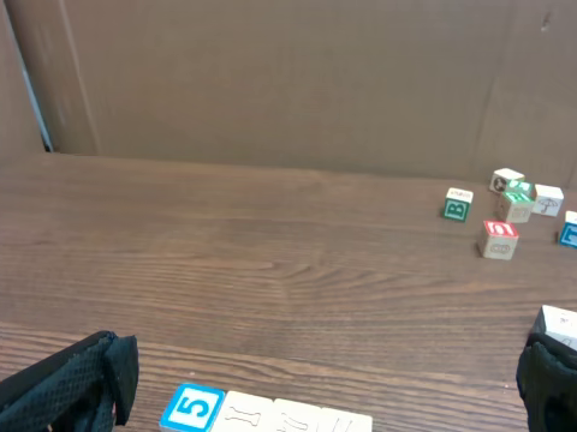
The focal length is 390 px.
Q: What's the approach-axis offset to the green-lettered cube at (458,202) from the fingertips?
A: 0.376 meters ahead.
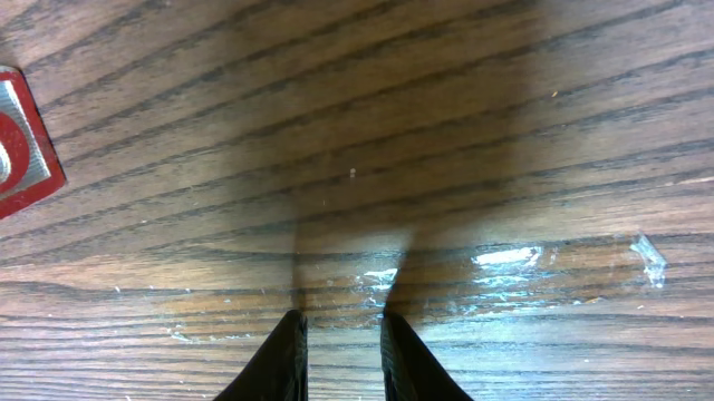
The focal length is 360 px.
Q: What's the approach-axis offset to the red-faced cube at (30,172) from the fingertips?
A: 0.007 meters ahead.
